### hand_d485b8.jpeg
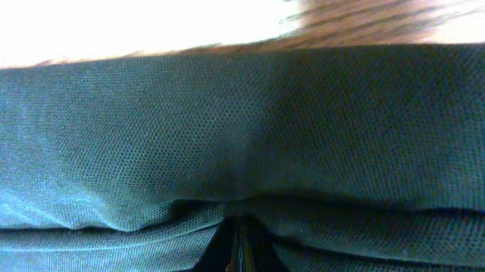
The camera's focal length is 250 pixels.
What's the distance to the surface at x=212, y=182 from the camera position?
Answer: 3.4in
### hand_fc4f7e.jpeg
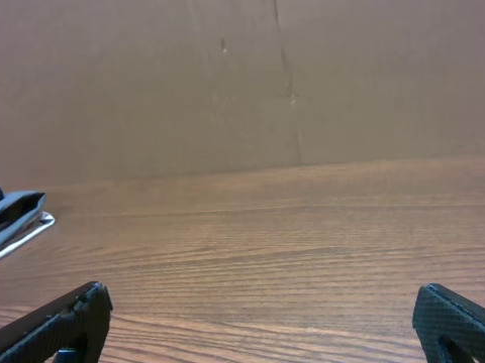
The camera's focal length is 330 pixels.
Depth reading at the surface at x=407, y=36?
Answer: 19.1in
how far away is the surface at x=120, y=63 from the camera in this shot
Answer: 24.9in
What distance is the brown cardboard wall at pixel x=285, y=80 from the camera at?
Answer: 22.4in
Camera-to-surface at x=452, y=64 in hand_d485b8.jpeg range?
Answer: 2.5in
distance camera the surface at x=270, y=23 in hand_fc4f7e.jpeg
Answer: 20.8in
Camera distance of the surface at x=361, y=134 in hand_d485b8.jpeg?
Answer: 2.8in
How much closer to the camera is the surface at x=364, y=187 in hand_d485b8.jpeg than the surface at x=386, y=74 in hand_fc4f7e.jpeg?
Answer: 17.4in
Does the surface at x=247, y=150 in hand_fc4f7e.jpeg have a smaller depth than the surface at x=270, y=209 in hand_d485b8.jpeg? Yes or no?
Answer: no
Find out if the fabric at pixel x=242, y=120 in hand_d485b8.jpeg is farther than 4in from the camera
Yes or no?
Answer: no
